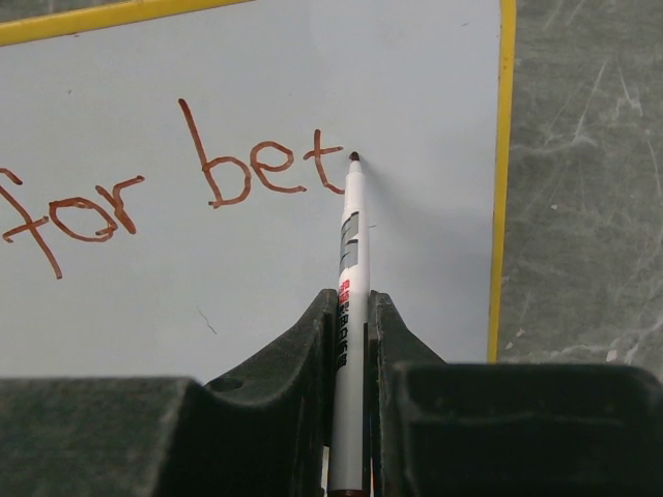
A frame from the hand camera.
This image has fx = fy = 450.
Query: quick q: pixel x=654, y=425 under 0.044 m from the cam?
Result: yes
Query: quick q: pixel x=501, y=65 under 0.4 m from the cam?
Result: yes
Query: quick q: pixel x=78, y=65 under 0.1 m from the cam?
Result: no
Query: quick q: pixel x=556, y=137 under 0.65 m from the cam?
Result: yes
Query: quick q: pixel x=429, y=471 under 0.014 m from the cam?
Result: no
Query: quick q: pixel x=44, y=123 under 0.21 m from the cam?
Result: yes
